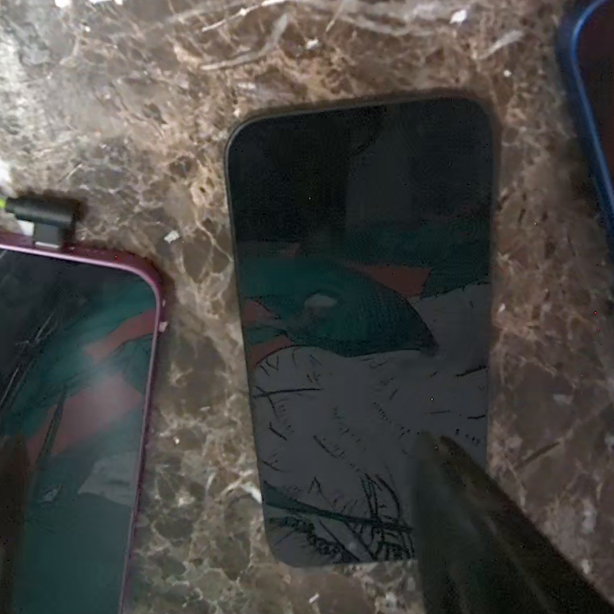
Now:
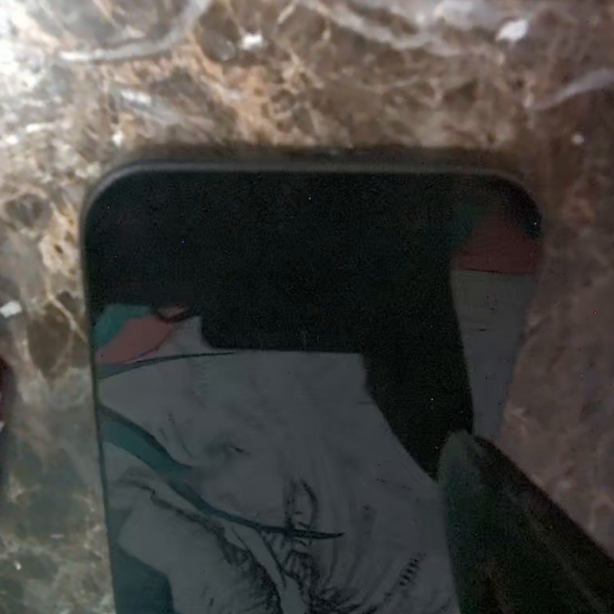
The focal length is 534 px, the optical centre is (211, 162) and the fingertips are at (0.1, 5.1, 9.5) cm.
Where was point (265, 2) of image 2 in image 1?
[317, 21]
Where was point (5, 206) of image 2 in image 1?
[168, 166]
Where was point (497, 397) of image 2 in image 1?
[490, 248]
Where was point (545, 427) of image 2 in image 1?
[525, 265]
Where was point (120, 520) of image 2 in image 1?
[253, 380]
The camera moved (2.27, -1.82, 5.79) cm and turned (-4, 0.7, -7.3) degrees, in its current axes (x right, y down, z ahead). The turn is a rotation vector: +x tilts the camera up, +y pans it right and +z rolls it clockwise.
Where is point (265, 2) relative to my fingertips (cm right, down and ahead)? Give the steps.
Same point in image 1: (317, 21)
Lens distortion: small
With the camera's turn undone = (317, 21) rotated by (4, -0.7, 7.3) degrees = (332, -5)
Parallax in x = 332 − 265 = 67 px
Pixels from centre = 332 − 211 = 121 px
Depth = (focal length × move right − pixels from centre × move ahead) ÷ parallax = (534 × 2.27 − 121 × 5.79) ÷ 67 = (1212.18 − 700.59) ÷ 67 = 511.59 ÷ 67 = 7.6 cm
Right of the camera ≈ 0.8 cm
Down from the camera ≈ -2.1 cm
Offset = (right, down, depth) − fingertips = (0.8, -2.1, 7.6) − (0.1, 5.1, 9.5) = (0.7, -7.2, -1.9) cm
Is that point where the fingertips would close? no
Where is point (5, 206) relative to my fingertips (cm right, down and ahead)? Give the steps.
Same point in image 1: (168, 166)
Lens distortion: small
With the camera's turn undone = (168, 166) rotated by (4, -0.7, 7.3) degrees = (164, 123)
Parallax in x = 164 − 5 = 159 px
Pixels from centre = 164 − 211 = -47 px
Depth = (focal length × move right − pixels from centre × move ahead) ÷ parallax = (534 × 2.27 − (-47) × 5.79) ÷ 159 = (1212.18 − (-272.13)) ÷ 159 = 1484.31 ÷ 159 = 9.3 cm
Right of the camera = (x − centre x) × depth ÷ focal length = (5 − 211) × 9.3 ÷ 534 = -3.6 cm
Down from the camera = (y − centre y) × depth ÷ focal length = (206 − 162) × 9.3 ÷ 534 = 0.8 cm
Offset = (right, down, depth) − fingertips = (-3.6, 0.8, 9.3) − (0.1, 5.1, 9.5) = (-3.7, -4.3, -0.2) cm
Is that point where the fingertips would close? no
